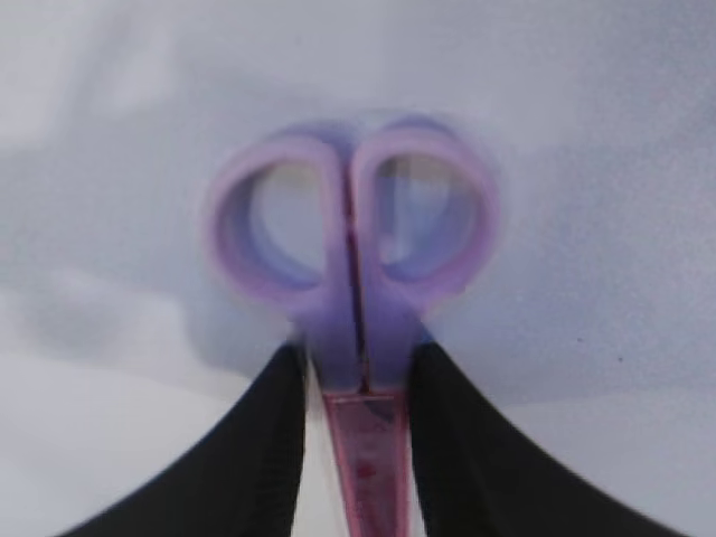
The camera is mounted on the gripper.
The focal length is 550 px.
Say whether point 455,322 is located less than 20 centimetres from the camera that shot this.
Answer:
yes
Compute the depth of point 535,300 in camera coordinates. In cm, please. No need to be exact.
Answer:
11 centimetres
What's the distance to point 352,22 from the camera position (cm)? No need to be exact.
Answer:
8 centimetres
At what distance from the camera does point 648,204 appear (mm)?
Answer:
97 millimetres
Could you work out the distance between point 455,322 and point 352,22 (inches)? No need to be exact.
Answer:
2 inches
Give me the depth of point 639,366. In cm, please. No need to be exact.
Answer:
11 centimetres
